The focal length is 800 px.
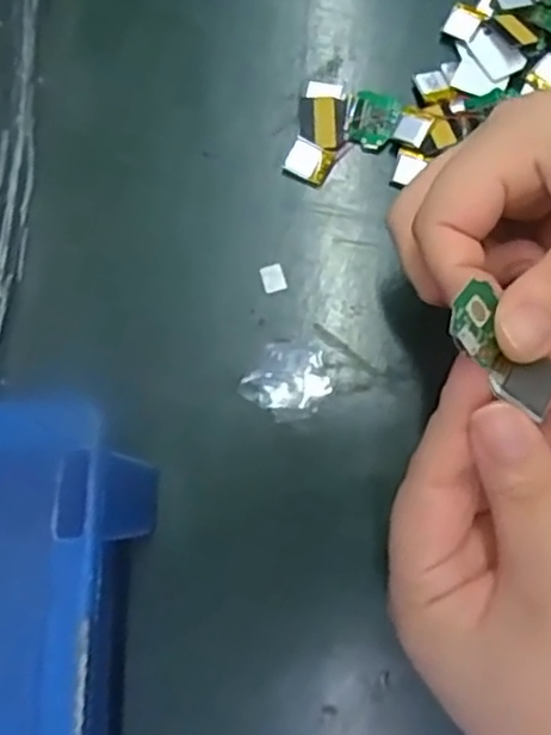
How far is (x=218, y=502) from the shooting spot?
0.984 feet

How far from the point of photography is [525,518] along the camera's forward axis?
207 millimetres

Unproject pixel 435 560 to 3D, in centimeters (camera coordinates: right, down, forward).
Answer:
(4.5, 5.1, 22.8)

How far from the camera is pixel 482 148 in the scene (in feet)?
0.731

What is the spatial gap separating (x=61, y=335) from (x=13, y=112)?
0.084 meters

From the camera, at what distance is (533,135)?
21.7 cm

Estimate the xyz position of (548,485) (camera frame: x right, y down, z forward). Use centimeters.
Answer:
(7.1, 3.0, 20.8)

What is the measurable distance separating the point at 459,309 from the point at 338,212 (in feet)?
0.382

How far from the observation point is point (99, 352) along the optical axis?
30.7cm

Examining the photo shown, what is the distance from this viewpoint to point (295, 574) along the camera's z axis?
0.968 ft

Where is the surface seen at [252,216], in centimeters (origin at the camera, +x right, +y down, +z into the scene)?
(-0.9, -6.0, 31.4)

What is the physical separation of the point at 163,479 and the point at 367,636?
3.49 inches

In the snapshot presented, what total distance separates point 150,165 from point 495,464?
18.6 cm

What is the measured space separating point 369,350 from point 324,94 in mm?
106

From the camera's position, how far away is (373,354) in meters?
0.301

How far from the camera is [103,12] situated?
33.2cm

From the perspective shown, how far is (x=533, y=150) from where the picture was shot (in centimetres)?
21.6

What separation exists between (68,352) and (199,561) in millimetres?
88
